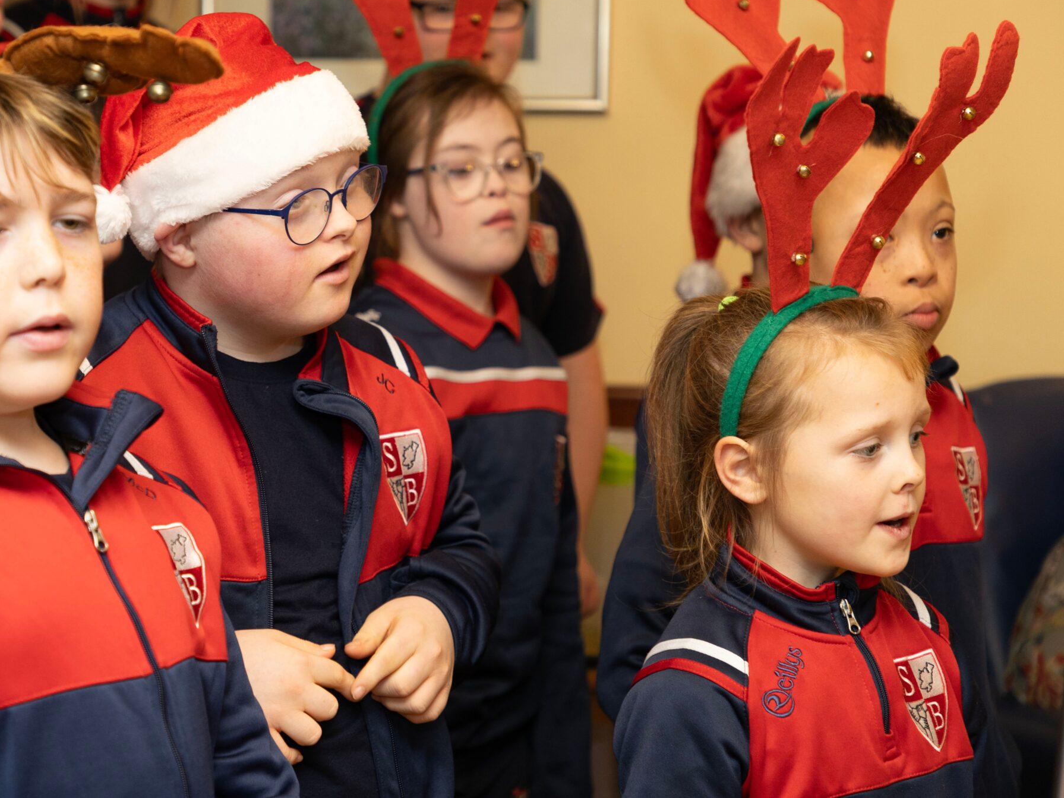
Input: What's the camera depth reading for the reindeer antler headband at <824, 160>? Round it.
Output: 1.2 metres
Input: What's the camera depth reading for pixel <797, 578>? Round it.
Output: 1.2 metres
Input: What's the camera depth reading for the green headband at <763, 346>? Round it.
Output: 1.2 metres
